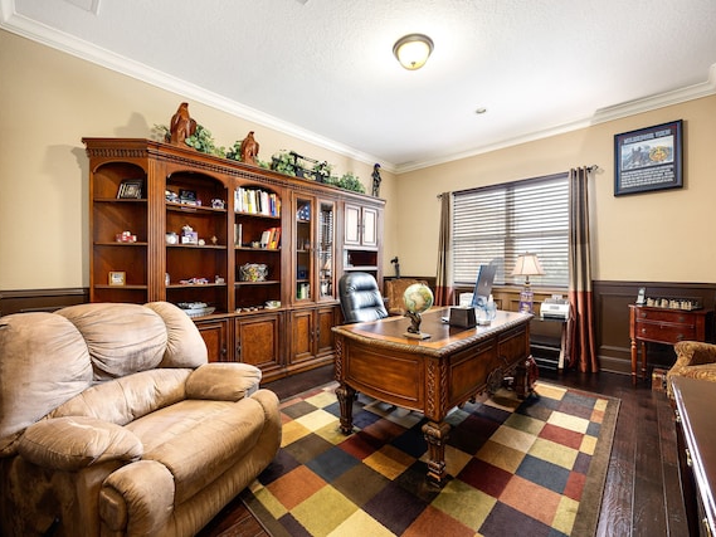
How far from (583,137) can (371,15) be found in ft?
9.86

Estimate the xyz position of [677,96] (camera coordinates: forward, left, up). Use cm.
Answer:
(308, -321, 173)

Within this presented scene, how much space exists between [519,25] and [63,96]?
3.50 m

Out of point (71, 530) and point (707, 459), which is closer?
point (707, 459)

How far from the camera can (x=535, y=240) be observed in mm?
4099

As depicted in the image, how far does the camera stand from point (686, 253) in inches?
122

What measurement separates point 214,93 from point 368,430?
348cm

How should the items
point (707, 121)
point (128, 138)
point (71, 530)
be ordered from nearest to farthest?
point (71, 530), point (128, 138), point (707, 121)

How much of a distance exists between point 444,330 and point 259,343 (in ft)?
6.48

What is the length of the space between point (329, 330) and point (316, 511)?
2439mm

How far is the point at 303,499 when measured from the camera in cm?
163

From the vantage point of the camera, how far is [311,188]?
12.2 feet

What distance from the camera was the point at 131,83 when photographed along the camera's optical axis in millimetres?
2826

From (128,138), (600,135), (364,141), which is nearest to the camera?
(128,138)

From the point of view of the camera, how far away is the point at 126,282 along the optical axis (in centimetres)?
277

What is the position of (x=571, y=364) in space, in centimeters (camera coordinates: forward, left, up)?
(359, -248, -111)

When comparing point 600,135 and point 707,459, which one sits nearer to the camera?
point 707,459

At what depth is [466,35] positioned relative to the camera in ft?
7.71

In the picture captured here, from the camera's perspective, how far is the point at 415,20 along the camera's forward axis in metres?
2.22

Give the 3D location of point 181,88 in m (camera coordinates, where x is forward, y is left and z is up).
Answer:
(3.08, 1.70, 1.74)

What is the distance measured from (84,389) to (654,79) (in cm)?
492

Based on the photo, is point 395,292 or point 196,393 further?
point 395,292

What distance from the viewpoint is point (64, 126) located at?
2.52 meters
